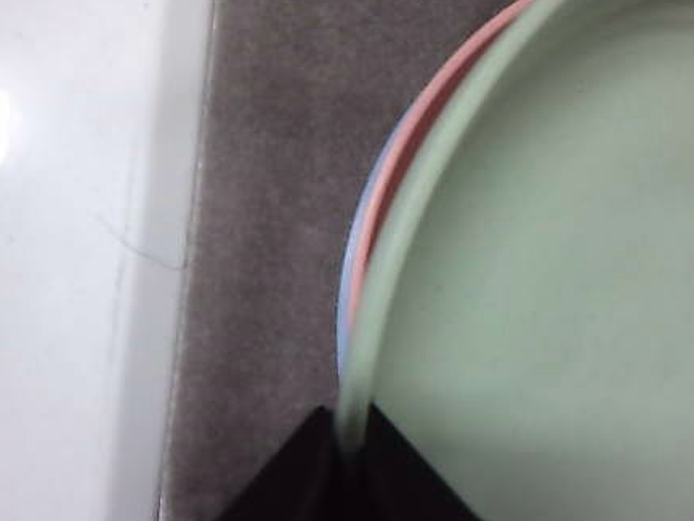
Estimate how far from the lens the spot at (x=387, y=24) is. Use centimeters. approximately 22.2 centimeters
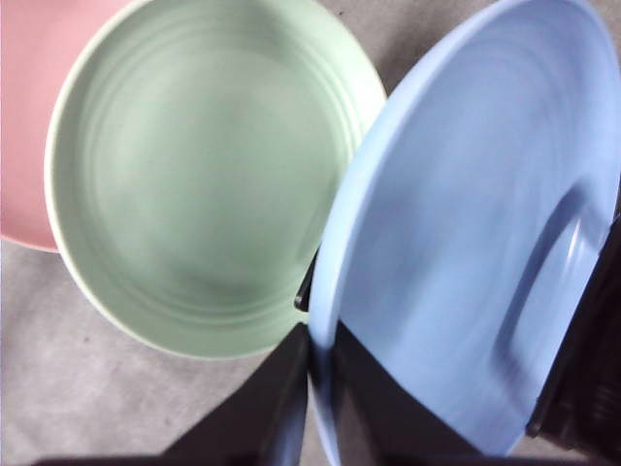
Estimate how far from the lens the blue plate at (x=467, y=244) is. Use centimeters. approximately 18.8 centimeters
